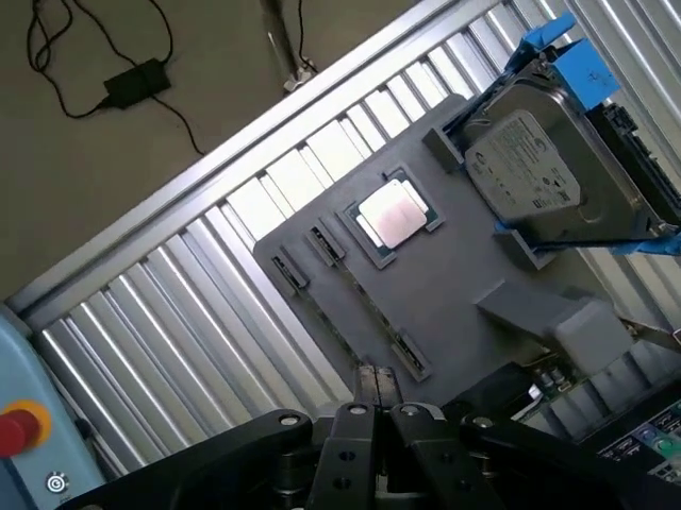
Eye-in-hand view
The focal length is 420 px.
Input: What depth would a depth sensor at the camera report for the slatted tabletop seen at (160,320)? A rough figure will do.
Output: 34 centimetres
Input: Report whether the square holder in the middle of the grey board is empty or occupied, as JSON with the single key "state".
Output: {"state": "occupied"}
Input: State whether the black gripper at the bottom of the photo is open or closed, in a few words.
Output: The gripper is closed.
Input: Camera-to-ram seen at (366,302) range? A rough figure will do.
Output: 33 centimetres
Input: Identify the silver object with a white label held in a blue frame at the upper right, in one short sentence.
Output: It is a hard drive.
Input: Which of these is closer to the viewer: the spot at (430,235) or the hard drive seen at (532,170)?
Output: the hard drive seen at (532,170)
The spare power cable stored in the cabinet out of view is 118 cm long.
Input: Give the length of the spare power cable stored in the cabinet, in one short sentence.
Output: The spare power cable is 118 cm long.
